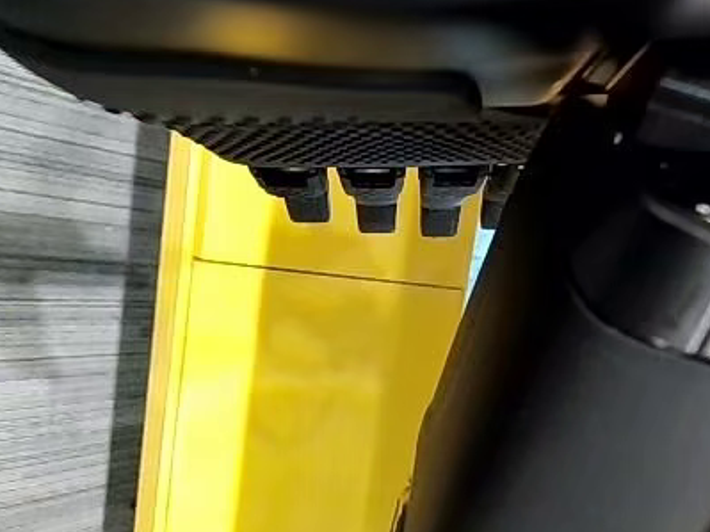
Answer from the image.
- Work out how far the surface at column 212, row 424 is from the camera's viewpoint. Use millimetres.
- approximately 553 mm
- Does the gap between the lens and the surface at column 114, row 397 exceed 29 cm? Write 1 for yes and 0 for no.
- 1
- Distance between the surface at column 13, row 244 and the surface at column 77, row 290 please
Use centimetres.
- approximately 7.4 cm
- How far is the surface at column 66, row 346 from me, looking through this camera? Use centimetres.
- approximately 61.3 cm
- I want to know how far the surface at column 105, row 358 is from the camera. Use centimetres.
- approximately 63.8 cm
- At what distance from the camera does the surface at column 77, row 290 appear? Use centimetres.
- approximately 61.1 cm
